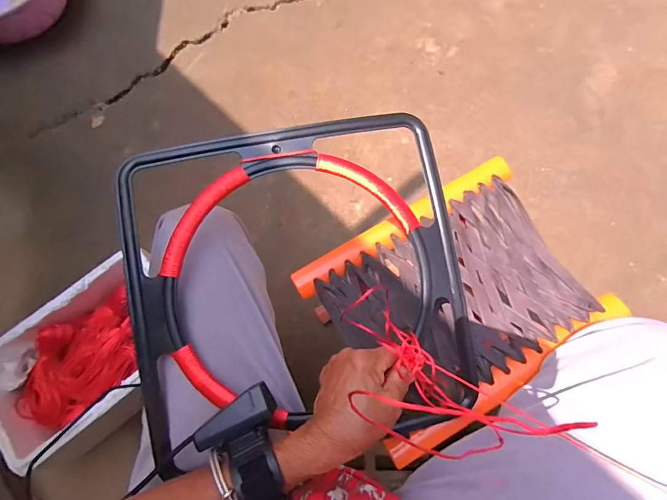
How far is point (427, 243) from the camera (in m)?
0.352
